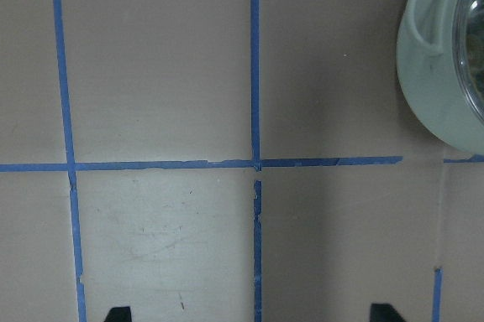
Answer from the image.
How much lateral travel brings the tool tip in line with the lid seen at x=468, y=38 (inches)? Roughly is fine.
right by 9
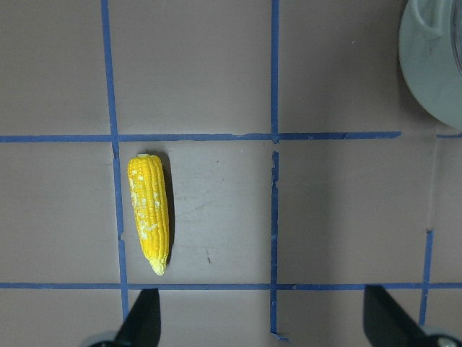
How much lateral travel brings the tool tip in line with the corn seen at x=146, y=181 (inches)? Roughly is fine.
left by 5
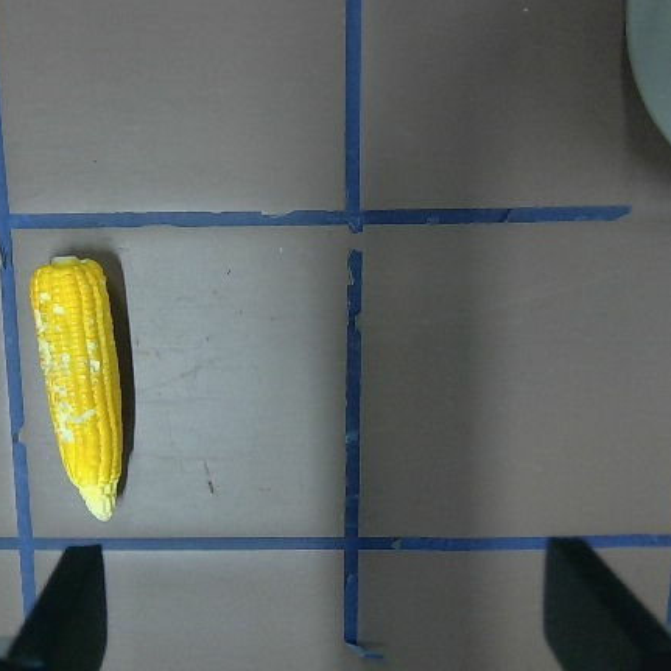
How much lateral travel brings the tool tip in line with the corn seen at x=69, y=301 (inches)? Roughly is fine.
left by 5
